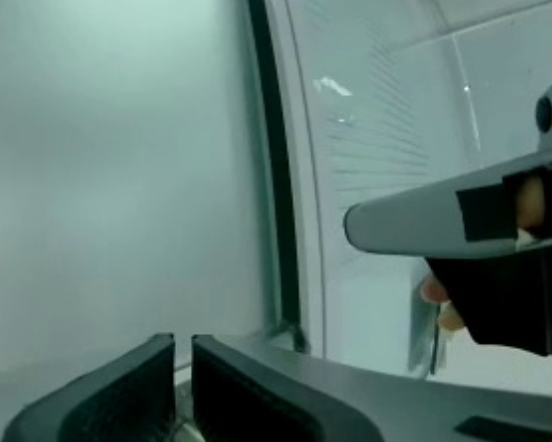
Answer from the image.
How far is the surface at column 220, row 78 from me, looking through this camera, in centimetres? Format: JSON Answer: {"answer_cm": 23.3}
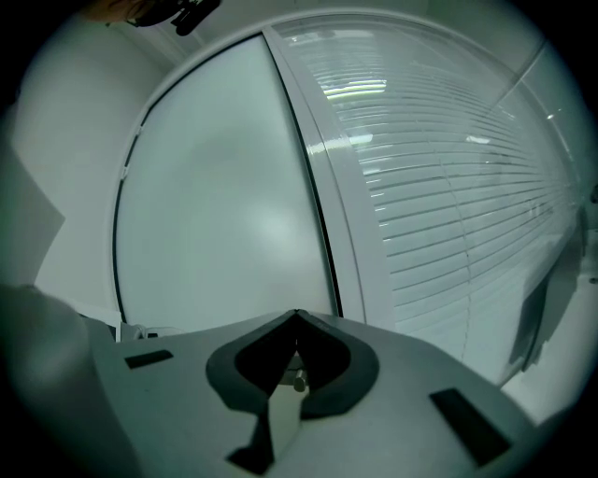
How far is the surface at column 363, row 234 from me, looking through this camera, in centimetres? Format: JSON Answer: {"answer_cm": 14.3}
